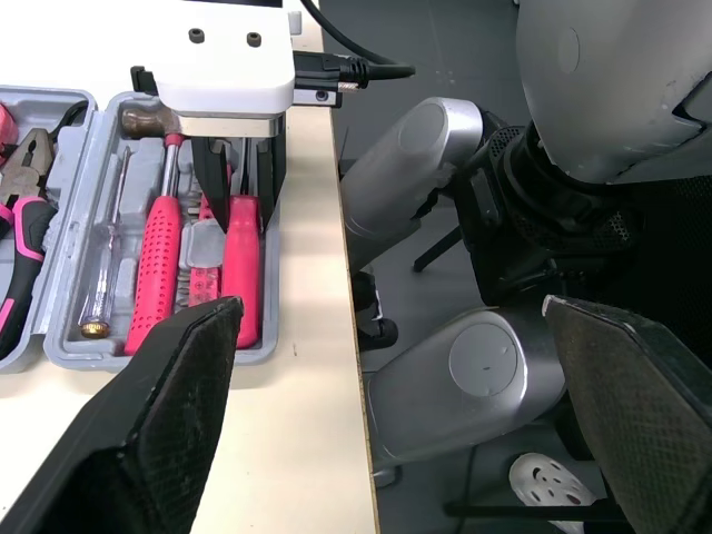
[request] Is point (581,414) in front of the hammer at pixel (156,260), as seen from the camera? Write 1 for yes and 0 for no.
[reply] 1
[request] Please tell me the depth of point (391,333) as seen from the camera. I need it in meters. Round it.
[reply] 0.95 meters
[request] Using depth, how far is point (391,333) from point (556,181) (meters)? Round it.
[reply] 0.69 meters
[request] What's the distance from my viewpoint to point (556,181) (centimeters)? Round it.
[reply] 29 centimeters
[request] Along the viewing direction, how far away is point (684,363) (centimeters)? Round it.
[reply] 7 centimeters
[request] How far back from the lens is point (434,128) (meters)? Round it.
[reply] 0.40 meters
